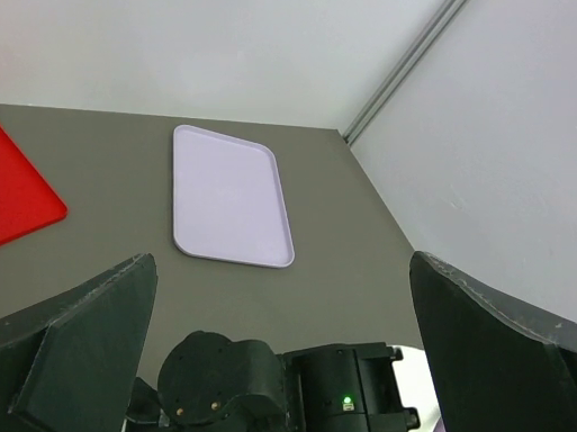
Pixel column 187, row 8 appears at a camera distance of 70.7 cm.
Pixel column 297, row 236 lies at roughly 84.5 cm from the camera.
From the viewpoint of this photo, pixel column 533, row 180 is 84.1 cm away.
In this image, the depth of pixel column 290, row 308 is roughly 73.3 cm.
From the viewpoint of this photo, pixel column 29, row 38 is 64.1 cm away.
